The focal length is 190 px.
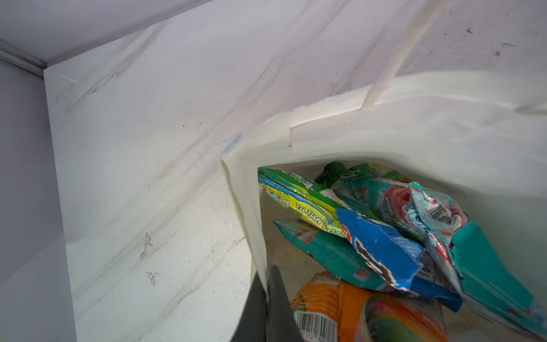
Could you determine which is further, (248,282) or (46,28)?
(46,28)

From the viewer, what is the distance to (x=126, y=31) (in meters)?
0.419

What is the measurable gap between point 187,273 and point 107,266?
0.542ft

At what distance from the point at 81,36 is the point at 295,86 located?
0.481 metres

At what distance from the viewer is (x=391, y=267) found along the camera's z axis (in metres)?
0.125

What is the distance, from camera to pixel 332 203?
15.5 centimetres

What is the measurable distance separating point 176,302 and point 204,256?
0.093m

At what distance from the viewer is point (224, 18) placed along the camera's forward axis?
1.263ft

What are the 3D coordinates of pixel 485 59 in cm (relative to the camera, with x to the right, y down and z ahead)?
(35.9, -16.7, 31.6)

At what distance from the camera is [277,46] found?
0.365 meters

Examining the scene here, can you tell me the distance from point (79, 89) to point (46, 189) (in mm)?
208

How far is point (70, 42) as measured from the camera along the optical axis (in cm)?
42.5

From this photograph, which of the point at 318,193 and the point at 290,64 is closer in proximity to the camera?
the point at 318,193

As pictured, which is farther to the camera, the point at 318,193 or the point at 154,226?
the point at 154,226

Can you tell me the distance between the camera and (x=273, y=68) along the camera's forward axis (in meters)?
0.363

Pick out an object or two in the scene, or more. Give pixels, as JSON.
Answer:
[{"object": "printed white paper bag", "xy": [414, 133]}]

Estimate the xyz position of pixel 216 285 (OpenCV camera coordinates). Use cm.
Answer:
(-9.3, 19.5, 34.2)

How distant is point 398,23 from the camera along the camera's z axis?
34.0 cm
